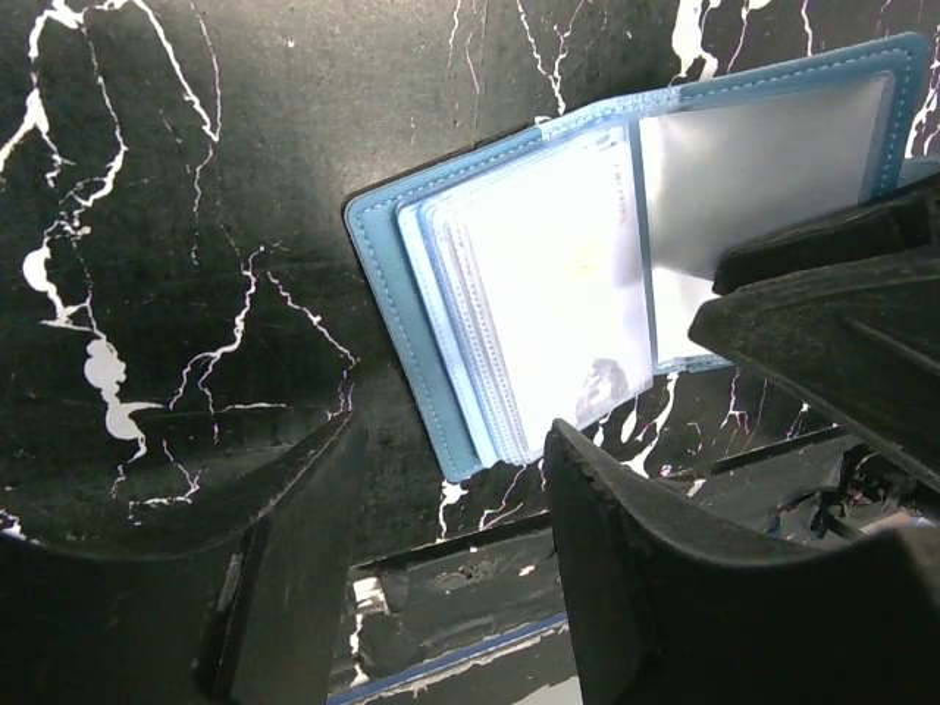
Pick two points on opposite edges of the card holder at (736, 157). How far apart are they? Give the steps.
Physical size: about 14.5 cm
Opposite edges: (395, 347), (904, 147)
Size in the image = sqrt((904 - 395)^2 + (347 - 147)^2) = 547 px
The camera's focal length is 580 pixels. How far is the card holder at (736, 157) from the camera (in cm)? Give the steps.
Distance = focal length * physical size / size in the image = 580 * 14.5 / 547 = 15.4 cm
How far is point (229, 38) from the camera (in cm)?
11.9
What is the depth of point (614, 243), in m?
0.17
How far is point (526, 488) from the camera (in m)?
0.22
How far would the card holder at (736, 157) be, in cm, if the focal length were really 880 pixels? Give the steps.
Distance = focal length * physical size / size in the image = 880 * 14.5 / 547 = 23.3 cm
